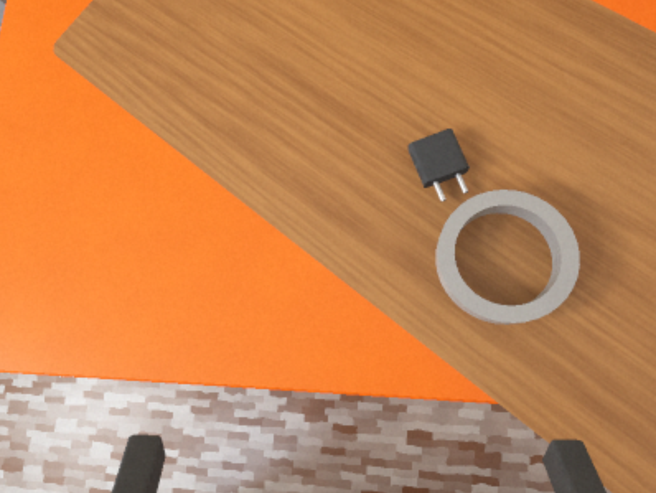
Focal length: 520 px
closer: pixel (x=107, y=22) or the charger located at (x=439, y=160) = charger located at (x=439, y=160)
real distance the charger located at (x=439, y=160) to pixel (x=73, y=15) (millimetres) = 405
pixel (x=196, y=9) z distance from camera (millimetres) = 502
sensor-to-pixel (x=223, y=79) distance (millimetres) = 483
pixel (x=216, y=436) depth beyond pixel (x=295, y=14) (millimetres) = 745
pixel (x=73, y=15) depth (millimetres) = 521
